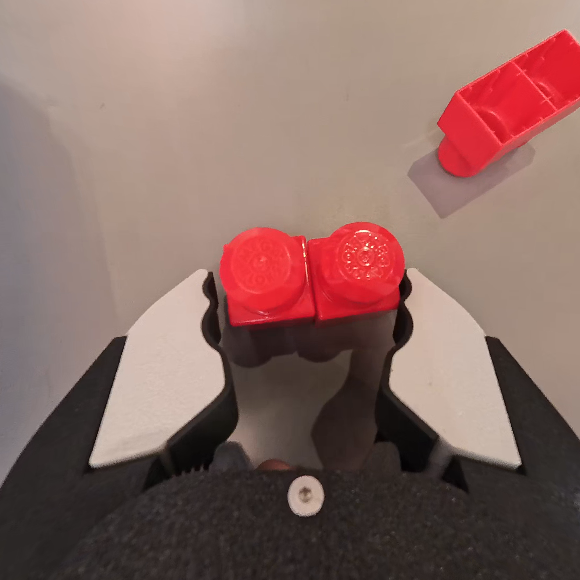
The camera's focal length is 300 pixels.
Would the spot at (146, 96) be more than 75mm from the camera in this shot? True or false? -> true
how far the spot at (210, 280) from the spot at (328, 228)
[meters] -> My estimate is 0.068m.
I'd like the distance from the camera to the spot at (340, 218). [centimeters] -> Looks like 15.4cm.
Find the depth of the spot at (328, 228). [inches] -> 6.0in.
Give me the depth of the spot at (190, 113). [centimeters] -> Maybe 16.8cm.
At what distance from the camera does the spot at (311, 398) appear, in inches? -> I'd say 5.4in.
